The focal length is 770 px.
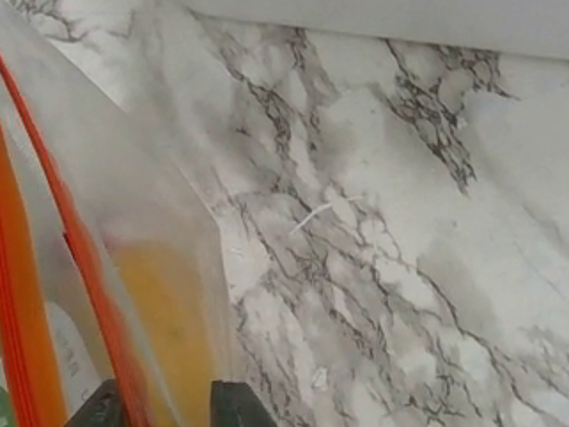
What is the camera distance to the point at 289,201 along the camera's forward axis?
38.6cm

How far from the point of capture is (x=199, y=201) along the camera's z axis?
38.6 centimetres

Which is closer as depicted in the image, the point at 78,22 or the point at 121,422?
the point at 121,422

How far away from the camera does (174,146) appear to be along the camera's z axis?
396mm

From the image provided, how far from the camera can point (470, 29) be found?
0.38 m

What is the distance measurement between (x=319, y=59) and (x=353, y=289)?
0.12m

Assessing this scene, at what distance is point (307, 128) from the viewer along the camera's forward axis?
40.0 centimetres

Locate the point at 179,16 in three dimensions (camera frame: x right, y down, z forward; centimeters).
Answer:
(-5.7, -10.4, 42.0)

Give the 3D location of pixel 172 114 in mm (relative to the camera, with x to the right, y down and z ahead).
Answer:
(-59, -51, 401)

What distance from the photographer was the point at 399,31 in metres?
0.40

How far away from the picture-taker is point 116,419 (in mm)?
117

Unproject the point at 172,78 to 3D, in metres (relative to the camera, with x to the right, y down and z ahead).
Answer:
(-0.060, -0.070, 0.408)

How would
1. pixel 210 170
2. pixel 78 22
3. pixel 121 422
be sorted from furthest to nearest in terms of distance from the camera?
pixel 78 22, pixel 210 170, pixel 121 422

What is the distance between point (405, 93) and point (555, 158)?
81mm

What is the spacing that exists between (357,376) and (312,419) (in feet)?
0.09

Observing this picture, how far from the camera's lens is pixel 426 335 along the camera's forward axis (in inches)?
14.36

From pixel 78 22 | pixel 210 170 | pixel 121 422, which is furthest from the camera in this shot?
pixel 78 22

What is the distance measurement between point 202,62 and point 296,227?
10.3cm

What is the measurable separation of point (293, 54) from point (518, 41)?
0.11 m

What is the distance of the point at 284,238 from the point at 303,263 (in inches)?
0.62

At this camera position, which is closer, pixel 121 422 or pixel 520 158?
pixel 121 422

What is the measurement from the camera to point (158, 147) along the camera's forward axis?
39.5cm
